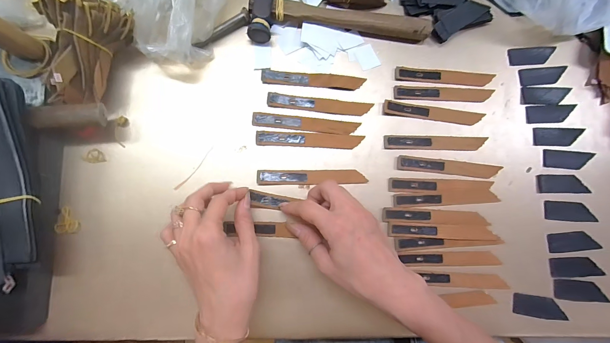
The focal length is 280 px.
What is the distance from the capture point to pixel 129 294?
0.297m

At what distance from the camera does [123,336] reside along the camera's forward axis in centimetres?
29.3

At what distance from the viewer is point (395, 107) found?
0.337 meters

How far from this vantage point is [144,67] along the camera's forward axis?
0.323 metres

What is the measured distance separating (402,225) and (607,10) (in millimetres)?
380

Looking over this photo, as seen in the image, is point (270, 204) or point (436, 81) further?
point (436, 81)

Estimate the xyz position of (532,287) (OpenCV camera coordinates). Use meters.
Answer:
(0.268, 0.136, 0.328)

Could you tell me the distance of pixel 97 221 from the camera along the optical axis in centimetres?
30.4

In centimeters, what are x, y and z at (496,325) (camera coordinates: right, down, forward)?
(21.4, 17.2, 31.1)

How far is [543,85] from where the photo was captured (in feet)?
1.179

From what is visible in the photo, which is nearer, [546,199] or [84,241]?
[84,241]

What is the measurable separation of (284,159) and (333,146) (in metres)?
0.059

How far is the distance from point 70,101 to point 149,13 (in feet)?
0.400

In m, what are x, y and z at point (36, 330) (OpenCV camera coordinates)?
(-0.272, 0.162, 0.282)

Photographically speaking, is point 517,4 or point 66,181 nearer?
point 66,181

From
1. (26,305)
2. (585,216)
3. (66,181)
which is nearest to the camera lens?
(26,305)

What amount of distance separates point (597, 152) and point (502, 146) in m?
0.123

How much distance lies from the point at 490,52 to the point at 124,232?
0.493 m

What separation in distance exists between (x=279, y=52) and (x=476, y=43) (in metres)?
0.255

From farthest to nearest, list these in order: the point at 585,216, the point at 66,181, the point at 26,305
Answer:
the point at 585,216, the point at 66,181, the point at 26,305

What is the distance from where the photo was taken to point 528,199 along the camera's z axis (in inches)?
13.24

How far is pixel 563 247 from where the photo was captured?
33.5cm

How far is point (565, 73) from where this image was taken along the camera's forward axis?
0.362 m
